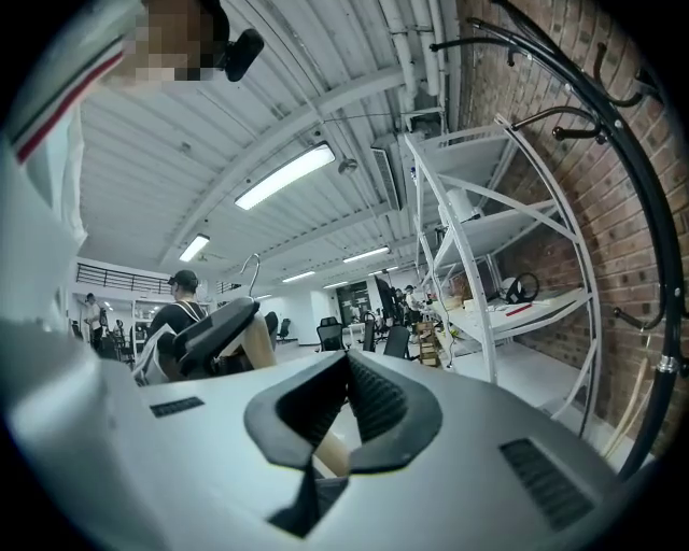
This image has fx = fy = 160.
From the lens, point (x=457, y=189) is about 0.76 m away.
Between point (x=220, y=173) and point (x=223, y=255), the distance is 2.61 m.
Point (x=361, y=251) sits 4.18 m from the camera.
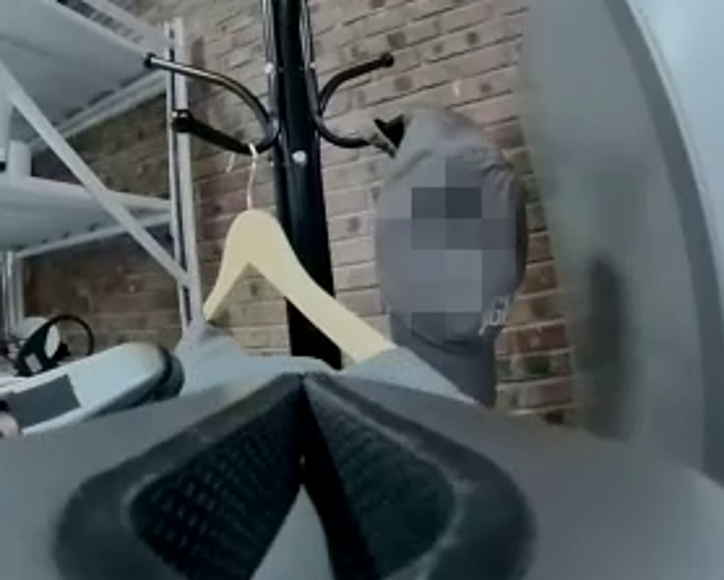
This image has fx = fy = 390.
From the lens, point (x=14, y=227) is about 0.87 m away.
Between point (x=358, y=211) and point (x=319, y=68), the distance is 0.39 m.
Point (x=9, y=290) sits 1.27 m from the camera.
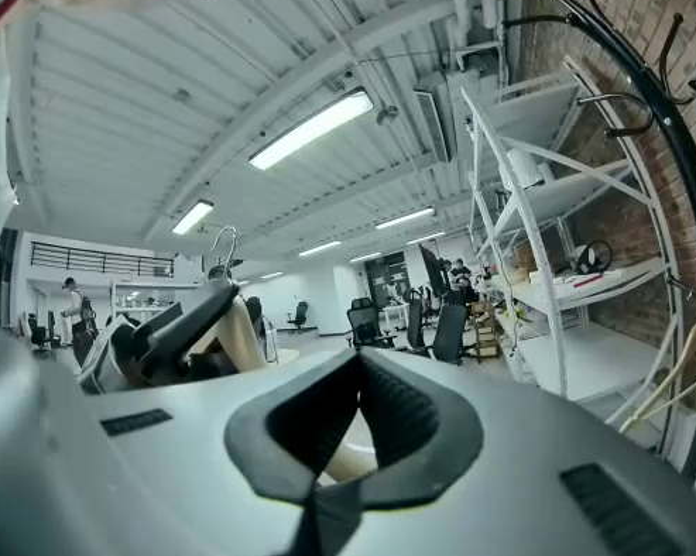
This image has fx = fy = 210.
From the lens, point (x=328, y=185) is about 3.17 m away.
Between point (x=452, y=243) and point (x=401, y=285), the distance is 1.37 m.
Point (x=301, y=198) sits 3.43 m from the camera.
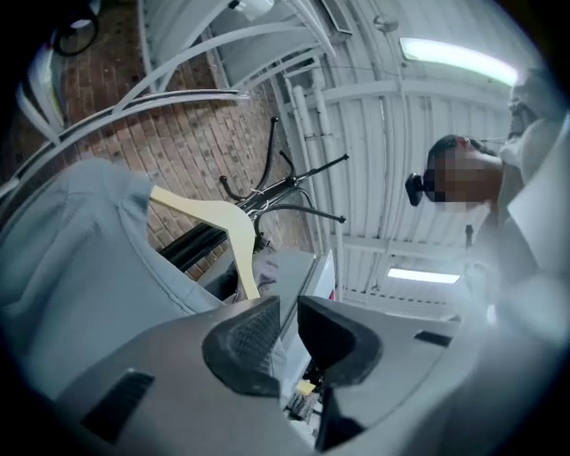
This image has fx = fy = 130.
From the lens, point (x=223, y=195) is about 0.77 m away.
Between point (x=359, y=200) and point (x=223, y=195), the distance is 1.69 m.
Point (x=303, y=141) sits 1.17 m from the camera.
